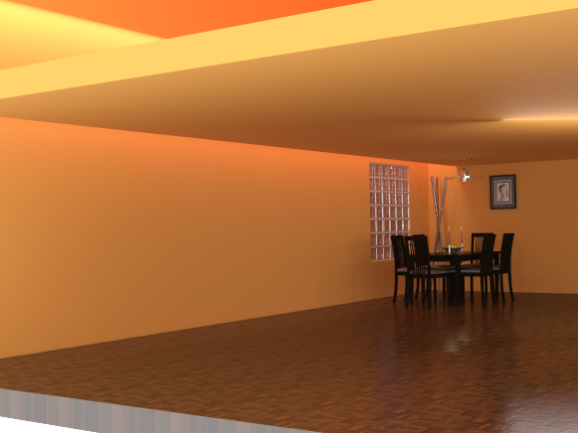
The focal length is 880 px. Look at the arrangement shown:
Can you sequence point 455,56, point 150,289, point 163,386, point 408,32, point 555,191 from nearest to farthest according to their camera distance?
point 408,32 < point 455,56 < point 163,386 < point 150,289 < point 555,191

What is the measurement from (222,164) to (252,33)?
4.53 meters

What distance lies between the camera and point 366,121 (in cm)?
672

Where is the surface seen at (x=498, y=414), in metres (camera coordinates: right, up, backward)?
(1.01, -0.95, -4.22)

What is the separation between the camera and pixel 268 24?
409cm

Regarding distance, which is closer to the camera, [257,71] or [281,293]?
[257,71]

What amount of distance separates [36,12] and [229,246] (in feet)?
9.77

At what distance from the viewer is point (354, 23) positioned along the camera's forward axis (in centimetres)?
383

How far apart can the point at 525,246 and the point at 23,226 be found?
23.3ft

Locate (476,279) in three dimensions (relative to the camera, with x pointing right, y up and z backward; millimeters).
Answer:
(2544, -860, -11984)

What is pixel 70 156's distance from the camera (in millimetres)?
7056

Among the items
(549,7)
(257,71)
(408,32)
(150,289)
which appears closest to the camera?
(549,7)

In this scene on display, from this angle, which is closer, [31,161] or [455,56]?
[455,56]

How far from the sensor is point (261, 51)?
4.11 metres

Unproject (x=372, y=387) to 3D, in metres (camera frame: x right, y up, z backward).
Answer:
(0.47, -0.97, -4.99)

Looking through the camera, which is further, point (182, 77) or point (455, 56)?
point (182, 77)

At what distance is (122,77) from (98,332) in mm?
3198

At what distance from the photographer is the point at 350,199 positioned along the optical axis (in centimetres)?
1063

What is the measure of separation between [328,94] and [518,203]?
6949 millimetres

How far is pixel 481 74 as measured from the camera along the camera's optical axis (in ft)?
15.5

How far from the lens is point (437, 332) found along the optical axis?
7.51 metres

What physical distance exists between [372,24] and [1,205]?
12.3 feet

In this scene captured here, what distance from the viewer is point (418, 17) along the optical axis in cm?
365
